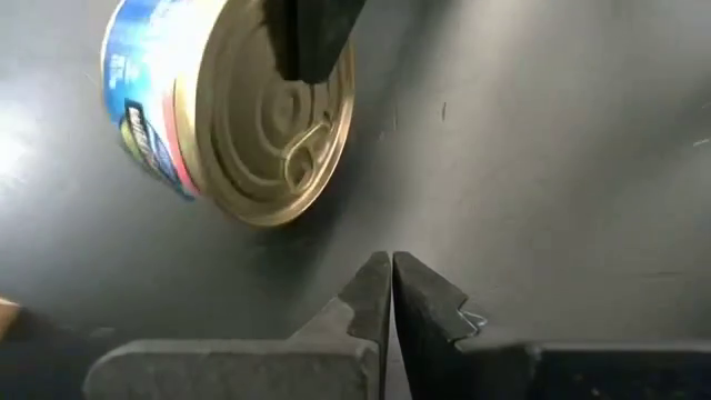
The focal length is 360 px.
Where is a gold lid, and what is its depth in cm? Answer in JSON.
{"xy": [272, 121], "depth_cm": 12.7}
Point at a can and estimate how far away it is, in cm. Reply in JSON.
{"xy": [233, 131], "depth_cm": 11.0}
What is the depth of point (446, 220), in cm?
19.9
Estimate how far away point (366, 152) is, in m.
0.211
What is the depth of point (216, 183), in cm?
11.2
